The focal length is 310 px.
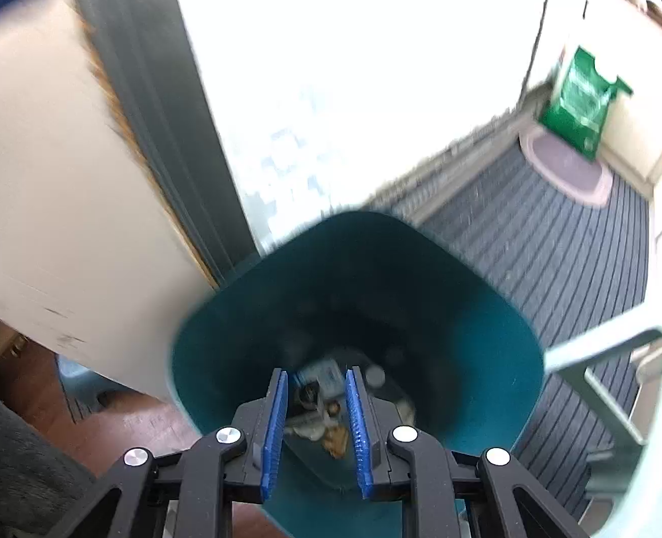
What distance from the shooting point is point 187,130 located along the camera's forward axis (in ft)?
0.611

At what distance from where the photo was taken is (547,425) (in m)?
0.390

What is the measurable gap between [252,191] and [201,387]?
0.611 feet

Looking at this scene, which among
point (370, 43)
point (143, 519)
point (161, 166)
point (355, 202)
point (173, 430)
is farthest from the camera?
point (173, 430)

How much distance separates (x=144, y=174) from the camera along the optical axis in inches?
6.18

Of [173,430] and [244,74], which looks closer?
[244,74]

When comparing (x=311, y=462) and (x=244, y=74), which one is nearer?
(x=244, y=74)

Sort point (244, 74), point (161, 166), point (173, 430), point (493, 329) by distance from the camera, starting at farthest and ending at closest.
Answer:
point (173, 430) → point (493, 329) → point (244, 74) → point (161, 166)

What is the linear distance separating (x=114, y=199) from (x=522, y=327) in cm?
29.3

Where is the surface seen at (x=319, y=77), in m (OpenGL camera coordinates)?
(-0.008, 0.180, -0.251)

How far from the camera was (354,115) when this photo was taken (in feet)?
1.053

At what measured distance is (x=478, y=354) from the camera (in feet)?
0.843

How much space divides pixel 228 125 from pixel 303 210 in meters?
0.163

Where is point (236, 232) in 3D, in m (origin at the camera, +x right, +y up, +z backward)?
(-0.092, 0.037, -0.296)

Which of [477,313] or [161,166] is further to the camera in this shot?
[477,313]

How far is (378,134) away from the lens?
374mm

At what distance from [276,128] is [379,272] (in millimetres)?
171

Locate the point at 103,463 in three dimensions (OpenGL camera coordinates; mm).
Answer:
(-557, -464, -489)

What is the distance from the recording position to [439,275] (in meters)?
0.257

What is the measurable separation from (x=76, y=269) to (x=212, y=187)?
5.03 inches

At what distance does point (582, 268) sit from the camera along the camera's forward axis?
0.564m

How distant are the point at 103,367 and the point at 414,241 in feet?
0.963

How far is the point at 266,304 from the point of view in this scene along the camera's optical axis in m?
0.271
